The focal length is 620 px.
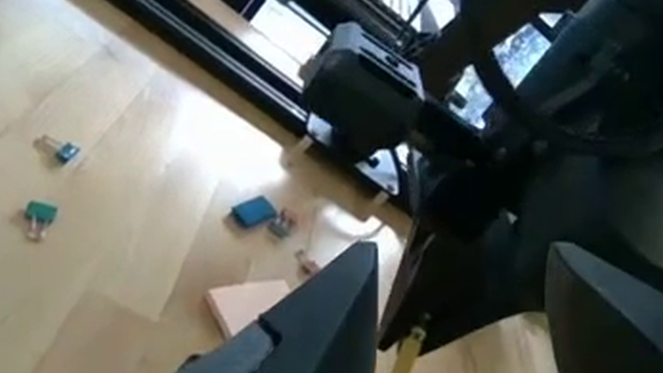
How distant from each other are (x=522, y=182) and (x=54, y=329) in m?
0.274

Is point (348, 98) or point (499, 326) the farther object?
point (499, 326)

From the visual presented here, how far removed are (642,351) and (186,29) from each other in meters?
0.631

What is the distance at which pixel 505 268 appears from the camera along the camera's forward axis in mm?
224

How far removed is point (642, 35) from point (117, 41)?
49.8 centimetres

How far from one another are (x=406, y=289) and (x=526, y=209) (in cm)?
6.4

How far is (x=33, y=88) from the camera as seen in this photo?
466mm

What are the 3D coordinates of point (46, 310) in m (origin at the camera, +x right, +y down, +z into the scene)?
(-0.154, 0.067, 0.358)

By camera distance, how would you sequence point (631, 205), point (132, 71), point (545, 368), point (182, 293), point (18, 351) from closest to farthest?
point (631, 205)
point (18, 351)
point (182, 293)
point (132, 71)
point (545, 368)

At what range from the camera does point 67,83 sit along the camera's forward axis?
1.619ft

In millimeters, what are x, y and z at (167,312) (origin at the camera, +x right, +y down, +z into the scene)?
(-102, 79, 409)

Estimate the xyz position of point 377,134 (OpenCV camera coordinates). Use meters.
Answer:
(0.015, -0.016, 0.191)

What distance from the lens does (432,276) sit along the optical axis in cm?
23.1

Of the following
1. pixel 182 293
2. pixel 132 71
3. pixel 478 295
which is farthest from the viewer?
pixel 132 71

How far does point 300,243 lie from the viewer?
551 mm

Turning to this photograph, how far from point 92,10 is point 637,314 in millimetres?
594

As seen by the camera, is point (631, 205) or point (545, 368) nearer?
point (631, 205)

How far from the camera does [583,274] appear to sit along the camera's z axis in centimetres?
8.5

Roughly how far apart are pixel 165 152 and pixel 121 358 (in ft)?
0.638

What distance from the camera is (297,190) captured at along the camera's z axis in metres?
0.603

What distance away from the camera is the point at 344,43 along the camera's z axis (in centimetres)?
19.2

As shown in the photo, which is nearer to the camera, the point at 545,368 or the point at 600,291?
the point at 600,291

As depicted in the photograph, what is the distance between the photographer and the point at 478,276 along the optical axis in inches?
9.10
